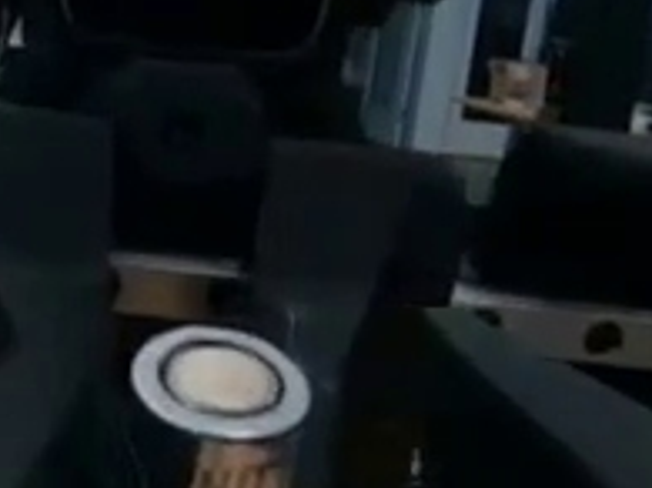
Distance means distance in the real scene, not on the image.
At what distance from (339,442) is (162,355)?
0.075m

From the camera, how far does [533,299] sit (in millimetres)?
182

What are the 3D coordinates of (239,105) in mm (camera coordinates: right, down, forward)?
(-14, -22, 167)

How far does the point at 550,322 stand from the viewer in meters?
0.181

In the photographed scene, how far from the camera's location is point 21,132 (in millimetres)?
144

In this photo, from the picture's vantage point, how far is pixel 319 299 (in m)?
0.142

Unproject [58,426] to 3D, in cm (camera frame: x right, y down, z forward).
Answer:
(-2.0, 1.3, 7.9)

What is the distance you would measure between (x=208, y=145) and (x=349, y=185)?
25 millimetres

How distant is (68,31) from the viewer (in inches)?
6.62

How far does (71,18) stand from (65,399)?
10.0cm

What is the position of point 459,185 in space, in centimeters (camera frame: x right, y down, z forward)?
(1.8, -0.8, 15.8)

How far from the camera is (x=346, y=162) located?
15.5cm

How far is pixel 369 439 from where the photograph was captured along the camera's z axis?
16.4cm

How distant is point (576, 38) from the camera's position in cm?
61.3

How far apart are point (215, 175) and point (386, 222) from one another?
0.095ft

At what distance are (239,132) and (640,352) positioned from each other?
7.4 cm

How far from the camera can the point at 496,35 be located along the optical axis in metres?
5.458
